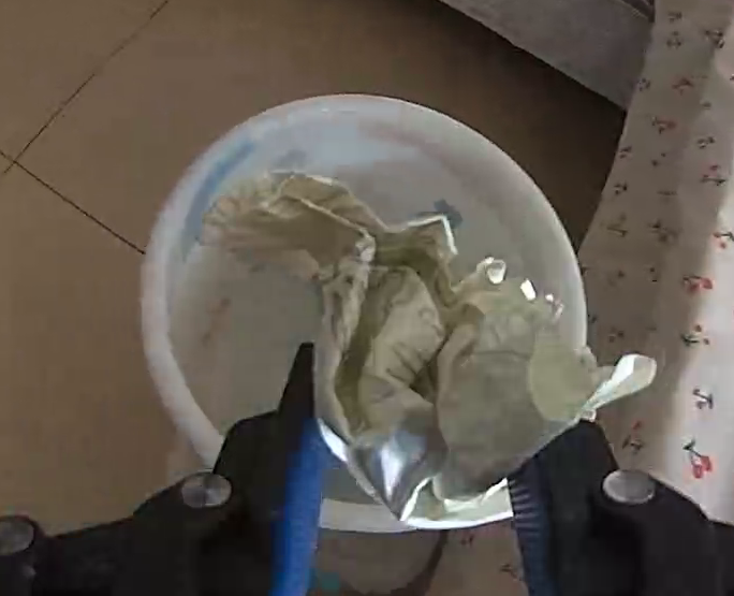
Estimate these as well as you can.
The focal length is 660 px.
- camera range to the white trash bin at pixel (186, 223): 261 mm.
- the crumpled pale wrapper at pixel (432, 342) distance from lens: 105 mm.
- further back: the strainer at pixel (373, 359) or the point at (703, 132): Not in the image.
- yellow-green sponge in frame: No.
